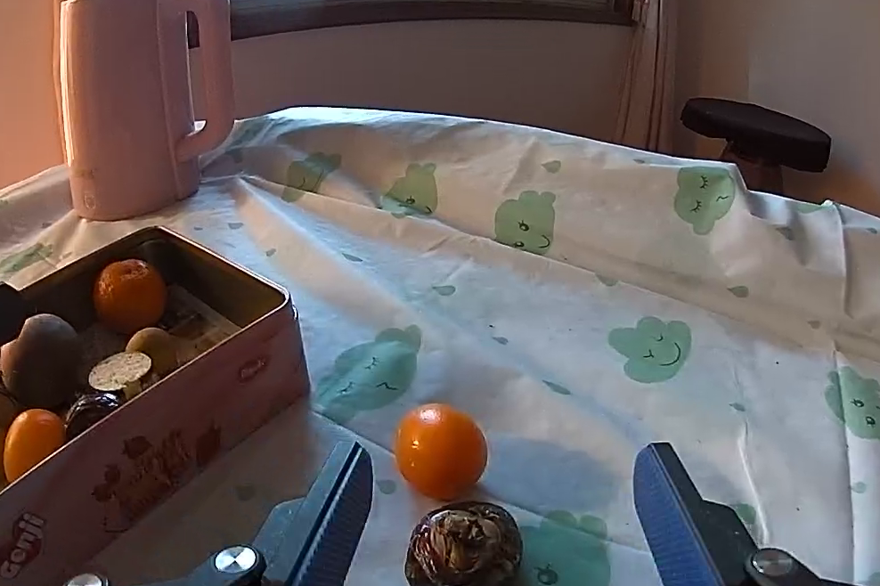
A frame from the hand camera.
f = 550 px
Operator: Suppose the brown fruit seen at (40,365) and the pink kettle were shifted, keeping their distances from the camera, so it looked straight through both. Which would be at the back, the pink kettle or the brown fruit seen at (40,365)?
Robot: the pink kettle
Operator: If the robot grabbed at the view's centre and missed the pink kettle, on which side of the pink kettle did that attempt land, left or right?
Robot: right
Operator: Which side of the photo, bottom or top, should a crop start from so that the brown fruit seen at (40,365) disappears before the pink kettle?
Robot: bottom
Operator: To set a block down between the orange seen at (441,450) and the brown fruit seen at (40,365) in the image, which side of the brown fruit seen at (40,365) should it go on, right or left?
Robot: right
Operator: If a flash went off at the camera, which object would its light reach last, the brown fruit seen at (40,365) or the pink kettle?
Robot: the pink kettle
